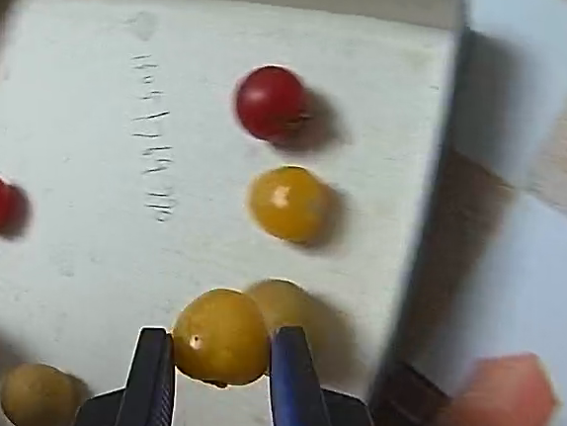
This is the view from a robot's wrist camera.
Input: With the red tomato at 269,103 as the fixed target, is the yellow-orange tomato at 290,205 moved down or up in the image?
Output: Up.
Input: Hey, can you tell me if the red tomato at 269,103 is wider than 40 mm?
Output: No.
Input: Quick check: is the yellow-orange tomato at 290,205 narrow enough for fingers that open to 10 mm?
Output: No.
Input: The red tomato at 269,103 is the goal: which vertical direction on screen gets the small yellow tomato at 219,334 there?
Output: Up.
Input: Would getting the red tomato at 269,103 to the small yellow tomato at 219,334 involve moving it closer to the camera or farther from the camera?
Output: Closer.
